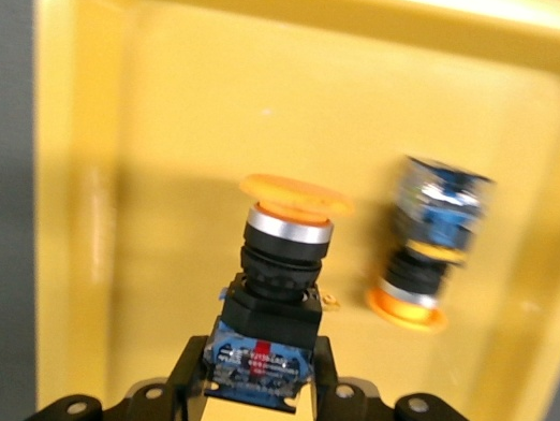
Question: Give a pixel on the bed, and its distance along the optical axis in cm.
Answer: can't see any bed

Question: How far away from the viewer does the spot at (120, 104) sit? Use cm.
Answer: 20.1 cm

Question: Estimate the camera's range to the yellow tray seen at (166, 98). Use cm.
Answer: 20.2 cm

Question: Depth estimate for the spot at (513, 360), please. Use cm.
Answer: 22.5 cm

